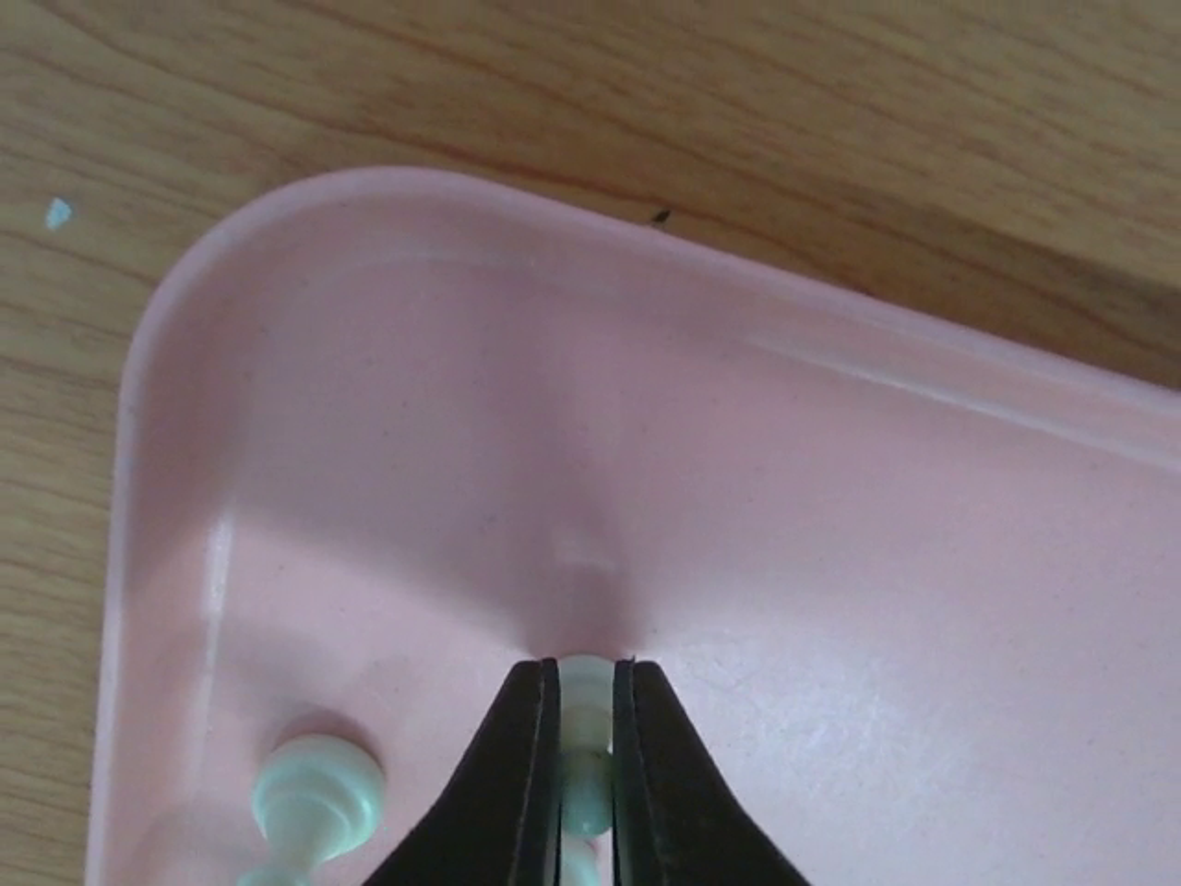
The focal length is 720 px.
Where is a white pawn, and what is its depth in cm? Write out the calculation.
Location: (318, 798)
Edges: (252, 805), (375, 825)
Apparent span = √((375 − 252)² + (825 − 805)²) = 125 px
Actual span ≈ 1.8 cm
Depth = focal length × actual span ÷ apparent span = 720 × 1.8 ÷ 125 = 10.4 cm
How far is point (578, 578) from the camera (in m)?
0.10
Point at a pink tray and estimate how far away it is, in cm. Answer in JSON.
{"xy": [453, 425], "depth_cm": 9.4}
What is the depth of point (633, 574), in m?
0.10
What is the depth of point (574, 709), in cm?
9.7
